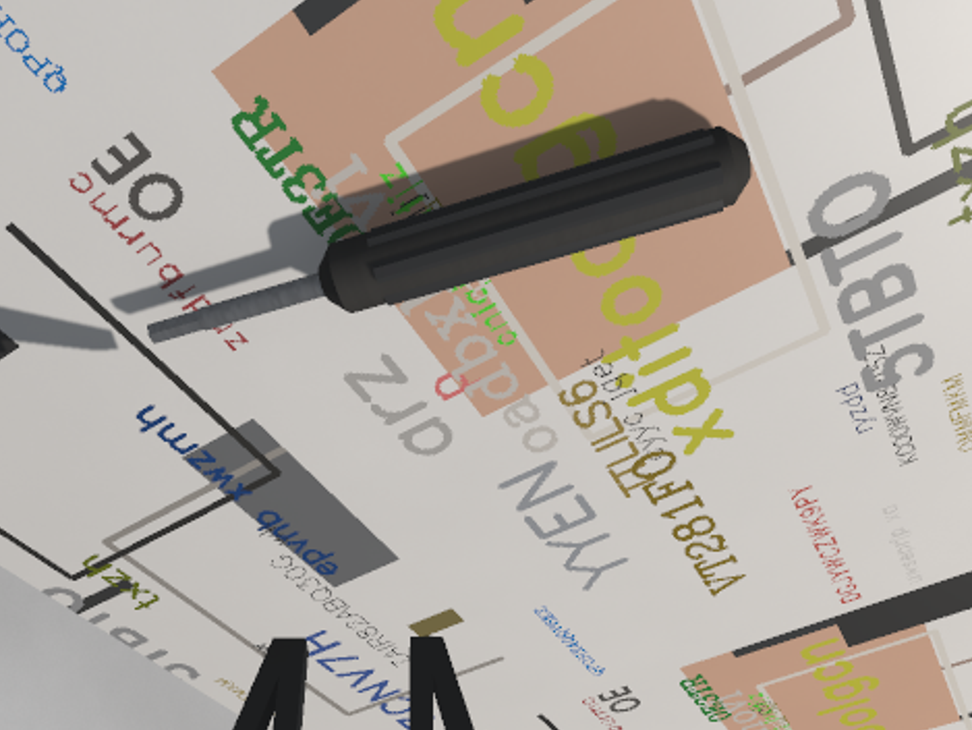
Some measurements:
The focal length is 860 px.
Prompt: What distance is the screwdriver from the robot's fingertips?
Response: 6.8 cm

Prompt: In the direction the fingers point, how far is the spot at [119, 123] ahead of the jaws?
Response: 6.1 cm

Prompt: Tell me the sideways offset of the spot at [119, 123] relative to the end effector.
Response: Left: 3.7 cm

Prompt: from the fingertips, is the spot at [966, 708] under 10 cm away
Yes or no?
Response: No

